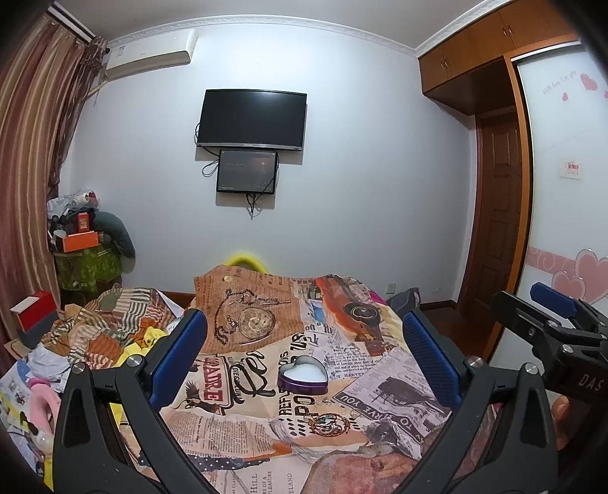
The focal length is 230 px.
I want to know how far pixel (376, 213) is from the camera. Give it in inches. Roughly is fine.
69 in
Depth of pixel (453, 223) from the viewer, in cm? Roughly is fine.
192 cm
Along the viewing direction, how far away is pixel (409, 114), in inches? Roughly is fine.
64 in
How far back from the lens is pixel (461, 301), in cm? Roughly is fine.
195 cm
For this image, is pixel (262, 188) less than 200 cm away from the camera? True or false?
true
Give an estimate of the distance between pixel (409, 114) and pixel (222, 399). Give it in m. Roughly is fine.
2.18 m
